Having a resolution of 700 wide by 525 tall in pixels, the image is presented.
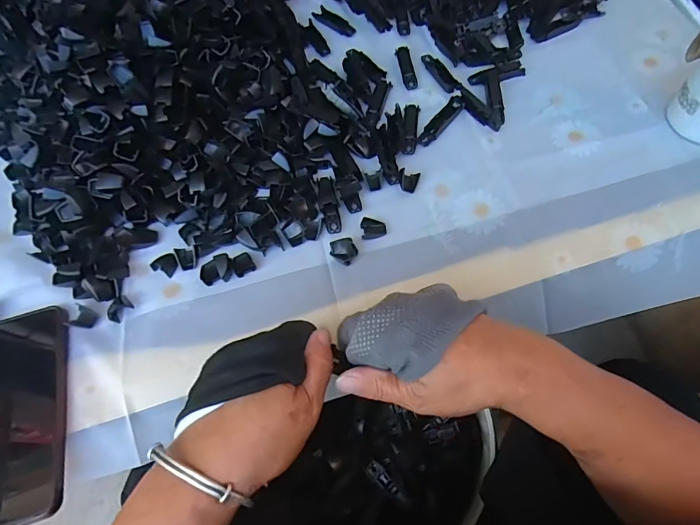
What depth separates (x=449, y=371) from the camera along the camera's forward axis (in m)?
0.259

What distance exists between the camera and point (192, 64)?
46.8 cm

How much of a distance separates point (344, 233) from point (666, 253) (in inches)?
11.61

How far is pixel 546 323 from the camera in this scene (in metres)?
0.372

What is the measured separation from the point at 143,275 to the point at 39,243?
0.111m

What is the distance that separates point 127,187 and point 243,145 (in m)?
0.113

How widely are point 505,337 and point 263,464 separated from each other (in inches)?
6.43

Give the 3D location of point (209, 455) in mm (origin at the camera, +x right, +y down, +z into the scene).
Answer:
(-74, 104, 242)

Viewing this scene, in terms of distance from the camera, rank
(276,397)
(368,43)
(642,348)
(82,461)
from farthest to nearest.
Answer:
(642,348), (368,43), (82,461), (276,397)

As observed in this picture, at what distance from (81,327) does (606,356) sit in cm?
85.1

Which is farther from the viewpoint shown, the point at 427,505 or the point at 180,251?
the point at 427,505

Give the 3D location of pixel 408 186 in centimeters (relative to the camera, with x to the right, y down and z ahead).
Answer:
(5.9, -7.4, 41.7)

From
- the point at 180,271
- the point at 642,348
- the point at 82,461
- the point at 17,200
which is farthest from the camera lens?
the point at 642,348

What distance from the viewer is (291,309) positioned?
383 mm

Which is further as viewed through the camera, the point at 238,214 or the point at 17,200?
the point at 17,200

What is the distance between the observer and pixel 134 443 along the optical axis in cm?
35.9

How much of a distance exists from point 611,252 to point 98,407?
17.79 inches

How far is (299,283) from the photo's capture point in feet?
1.292

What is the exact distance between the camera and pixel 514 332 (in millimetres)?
273

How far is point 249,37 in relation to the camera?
504 mm

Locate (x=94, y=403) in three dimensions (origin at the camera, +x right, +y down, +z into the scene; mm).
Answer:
(-203, 114, 373)

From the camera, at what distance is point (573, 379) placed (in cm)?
26.2
